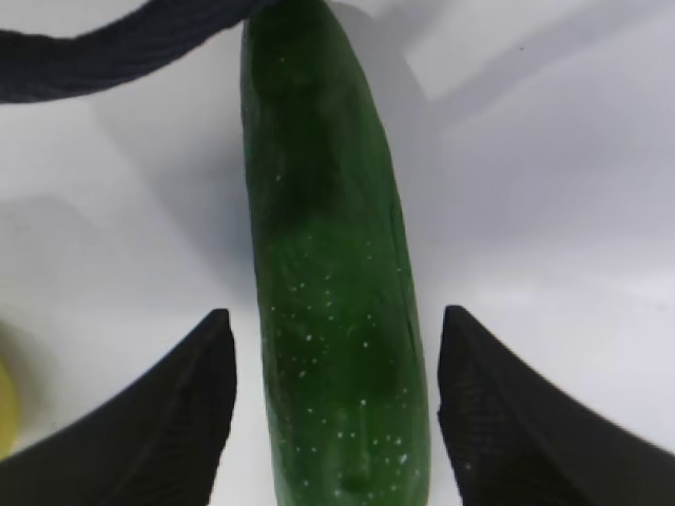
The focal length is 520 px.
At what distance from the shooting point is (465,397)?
0.327 ft

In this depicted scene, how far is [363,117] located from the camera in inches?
5.82

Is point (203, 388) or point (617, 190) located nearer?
point (203, 388)

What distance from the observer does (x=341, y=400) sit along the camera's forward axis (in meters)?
0.131

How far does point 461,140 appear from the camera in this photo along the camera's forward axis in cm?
18.5

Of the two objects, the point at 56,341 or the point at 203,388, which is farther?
the point at 56,341

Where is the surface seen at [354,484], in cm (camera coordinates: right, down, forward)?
(0.4, 6.3, 13.0)

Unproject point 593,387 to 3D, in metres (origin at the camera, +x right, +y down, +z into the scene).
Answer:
(0.084, 0.051, 0.173)

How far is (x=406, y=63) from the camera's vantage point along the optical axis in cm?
18.8

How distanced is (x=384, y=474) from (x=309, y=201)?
7.3 cm

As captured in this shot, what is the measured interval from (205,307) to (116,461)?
109 mm

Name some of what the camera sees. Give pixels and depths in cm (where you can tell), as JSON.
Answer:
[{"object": "cucumber", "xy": [328, 286], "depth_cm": 13.5}, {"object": "strap", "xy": [107, 47]}]

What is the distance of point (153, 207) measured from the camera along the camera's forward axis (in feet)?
0.583

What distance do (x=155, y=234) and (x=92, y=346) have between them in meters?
0.041

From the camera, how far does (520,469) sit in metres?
0.072

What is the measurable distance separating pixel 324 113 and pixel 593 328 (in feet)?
0.380

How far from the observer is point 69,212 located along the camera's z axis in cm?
17.6
